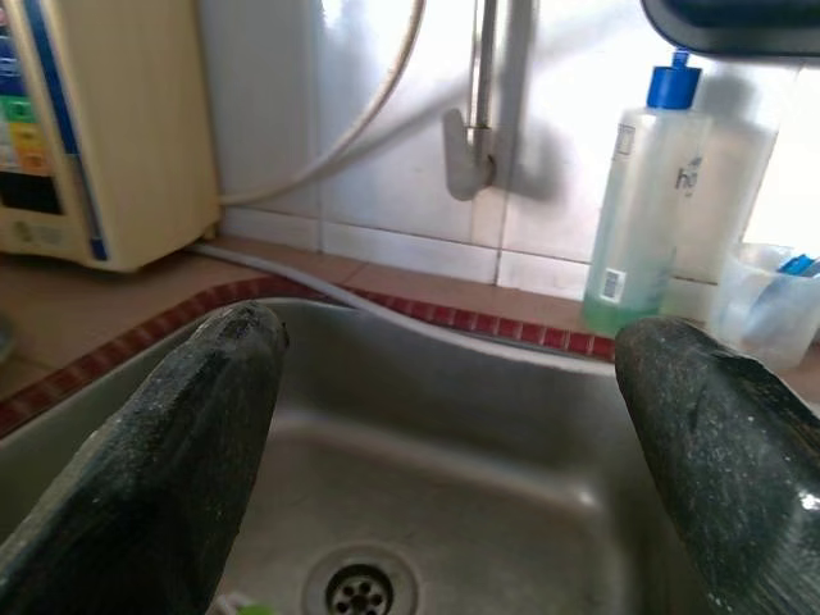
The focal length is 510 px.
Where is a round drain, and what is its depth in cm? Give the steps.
Position in the image: (360, 579)
Endpoints: (308, 580), (414, 580)
Apparent size = 414 - 308 = 106 px
Real size ≈ 8.4 cm
Depth = focal length * real size / apparent size = 510 * 8.4 / 106 = 40.4 cm
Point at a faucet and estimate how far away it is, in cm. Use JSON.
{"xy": [468, 137], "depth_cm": 40.9}
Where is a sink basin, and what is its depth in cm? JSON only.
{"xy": [440, 477], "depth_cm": 47.8}
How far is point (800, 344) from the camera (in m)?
0.372
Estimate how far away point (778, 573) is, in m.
0.059
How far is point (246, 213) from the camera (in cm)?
56.7
